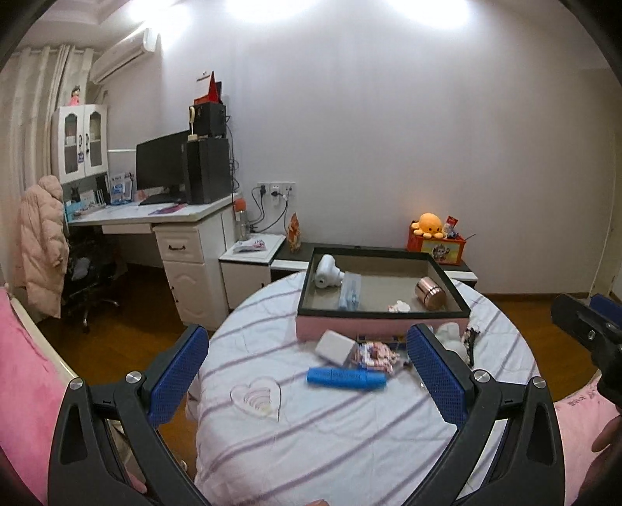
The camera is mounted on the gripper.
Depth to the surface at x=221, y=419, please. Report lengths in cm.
22.3cm
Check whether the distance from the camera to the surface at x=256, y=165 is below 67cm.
no
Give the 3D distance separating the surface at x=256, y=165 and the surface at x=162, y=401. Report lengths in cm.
152.7cm
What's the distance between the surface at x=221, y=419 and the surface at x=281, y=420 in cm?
7.2cm
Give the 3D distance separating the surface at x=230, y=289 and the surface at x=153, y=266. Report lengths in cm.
116.1cm
